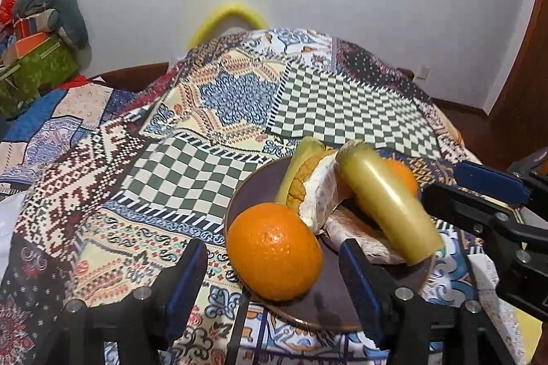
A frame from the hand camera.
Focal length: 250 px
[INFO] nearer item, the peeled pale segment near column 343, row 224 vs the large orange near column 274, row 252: The large orange.
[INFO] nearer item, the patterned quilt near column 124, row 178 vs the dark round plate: The dark round plate.
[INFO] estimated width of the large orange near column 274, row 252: 2.0 inches.
